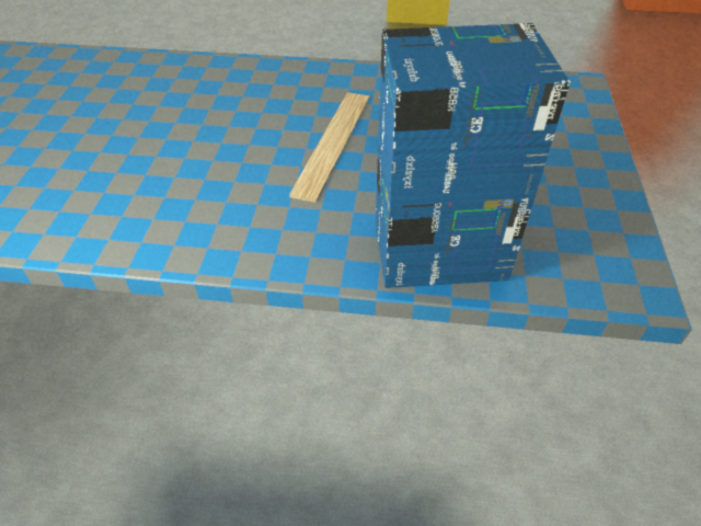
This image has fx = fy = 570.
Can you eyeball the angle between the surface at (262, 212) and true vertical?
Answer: About 90°
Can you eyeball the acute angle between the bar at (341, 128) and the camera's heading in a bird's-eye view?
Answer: About 17°
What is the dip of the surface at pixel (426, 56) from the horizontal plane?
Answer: About 0°
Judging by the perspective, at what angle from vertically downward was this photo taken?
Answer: About 42°
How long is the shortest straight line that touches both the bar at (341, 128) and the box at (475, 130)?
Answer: About 82 mm
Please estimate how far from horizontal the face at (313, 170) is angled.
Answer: About 0°
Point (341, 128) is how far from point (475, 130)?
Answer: About 362 mm
